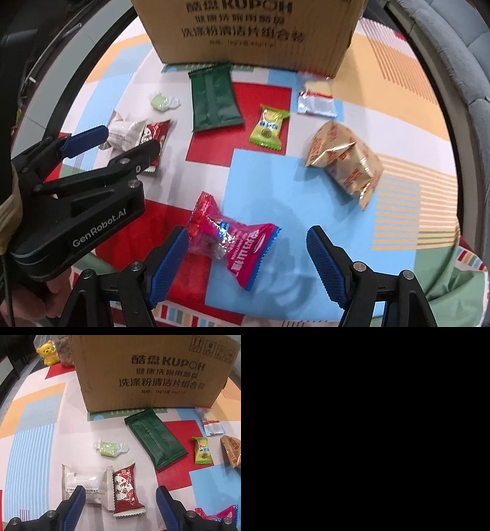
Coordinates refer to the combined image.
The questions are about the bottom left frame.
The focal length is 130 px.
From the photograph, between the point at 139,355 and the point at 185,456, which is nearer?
the point at 139,355

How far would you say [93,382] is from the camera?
0.545ft

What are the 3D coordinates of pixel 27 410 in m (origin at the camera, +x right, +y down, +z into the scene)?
(-0.207, -0.059, 0.247)

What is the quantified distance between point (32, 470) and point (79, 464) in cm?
8.2

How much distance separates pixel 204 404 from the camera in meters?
0.215

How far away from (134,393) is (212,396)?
144mm

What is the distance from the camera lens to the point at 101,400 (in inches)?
7.70

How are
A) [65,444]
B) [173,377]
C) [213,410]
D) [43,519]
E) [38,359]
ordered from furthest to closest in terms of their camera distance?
1. [38,359]
2. [213,410]
3. [65,444]
4. [173,377]
5. [43,519]

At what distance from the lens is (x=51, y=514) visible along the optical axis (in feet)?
0.219

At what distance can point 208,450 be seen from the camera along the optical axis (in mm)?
164

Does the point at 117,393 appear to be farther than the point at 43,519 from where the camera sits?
Yes

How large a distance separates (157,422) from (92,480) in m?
0.124

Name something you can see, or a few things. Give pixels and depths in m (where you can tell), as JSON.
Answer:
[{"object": "patterned cloth", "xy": [35, 427], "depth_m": 0.216}, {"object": "gold bag", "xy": [238, 453]}, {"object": "clear sachet", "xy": [212, 424]}, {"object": "white snack packet", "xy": [87, 487]}, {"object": "yellow-green candy", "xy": [201, 450], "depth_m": 0.165}, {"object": "cardboard box", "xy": [152, 364], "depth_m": 0.151}]

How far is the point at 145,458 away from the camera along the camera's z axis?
0.176 meters

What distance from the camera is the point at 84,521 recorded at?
0.430 feet

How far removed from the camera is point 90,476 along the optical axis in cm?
14.2

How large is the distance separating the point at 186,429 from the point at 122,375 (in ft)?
0.423

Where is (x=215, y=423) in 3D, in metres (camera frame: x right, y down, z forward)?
(0.168, -0.024, 0.195)
